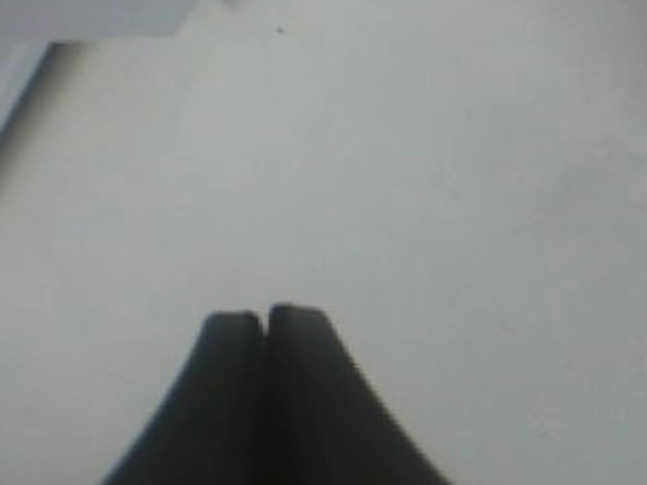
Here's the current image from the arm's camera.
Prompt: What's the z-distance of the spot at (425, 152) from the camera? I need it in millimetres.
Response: 225 millimetres.

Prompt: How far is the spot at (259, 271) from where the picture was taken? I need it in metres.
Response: 0.262 metres.

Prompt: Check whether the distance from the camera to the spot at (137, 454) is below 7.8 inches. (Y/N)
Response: Y.

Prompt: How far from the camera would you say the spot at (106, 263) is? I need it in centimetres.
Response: 30.0 centimetres.

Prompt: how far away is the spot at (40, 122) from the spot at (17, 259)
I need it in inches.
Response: 1.8 inches.

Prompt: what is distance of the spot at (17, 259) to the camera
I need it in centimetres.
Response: 32.7 centimetres.

